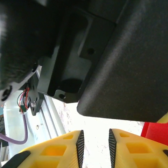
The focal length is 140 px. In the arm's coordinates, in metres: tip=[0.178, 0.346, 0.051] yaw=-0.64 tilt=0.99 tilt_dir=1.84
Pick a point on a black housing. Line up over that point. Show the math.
Black housing: at (150, 52)
Where the gripper would land: (131, 127)
Gap right in the image ~ 0.053 m
Gap up in the image ~ 0.039 m
Image right, in the arm's axes = (cos(yaw), sin(yaw)) = (cos(-0.64), sin(-0.64)) = (0.802, -0.597)
Image up, in the arm's axes = (-sin(yaw), cos(yaw)) = (0.597, 0.802)
Move = gap right * image right + gap up * image up = 0.053 * (0.802, -0.597) + 0.039 * (0.597, 0.802) = (0.066, 0.000) m
Target = tip + move = (0.178, 0.346) + (0.066, 0.000) = (0.244, 0.346) m
Distance to move = sqrt(0.066**2 + 0.000**2) = 0.066 m
Lined up before moving (within 0.02 m)? 0.066 >= 0.02, so no
